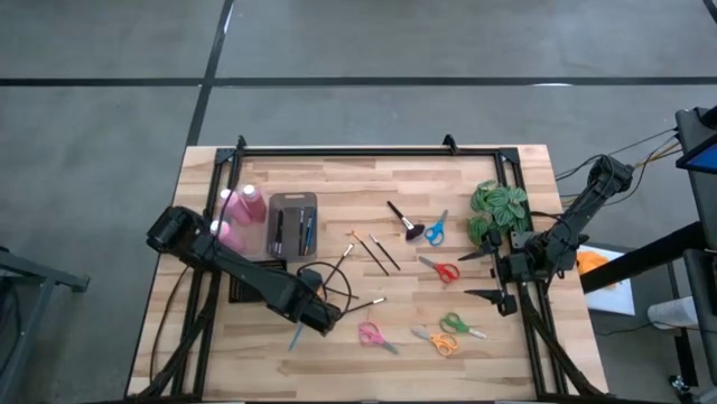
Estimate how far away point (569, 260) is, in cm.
70.8
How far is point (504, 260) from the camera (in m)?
0.787
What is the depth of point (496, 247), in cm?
79.8
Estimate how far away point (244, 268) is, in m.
0.677
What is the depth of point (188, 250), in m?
0.638
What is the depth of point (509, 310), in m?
0.742
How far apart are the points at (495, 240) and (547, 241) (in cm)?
11.1
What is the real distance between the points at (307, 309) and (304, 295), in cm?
2.8
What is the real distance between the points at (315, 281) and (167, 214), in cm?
36.2
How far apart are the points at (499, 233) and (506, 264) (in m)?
0.069
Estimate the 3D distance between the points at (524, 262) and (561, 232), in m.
0.159
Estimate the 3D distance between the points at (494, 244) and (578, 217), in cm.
20.9
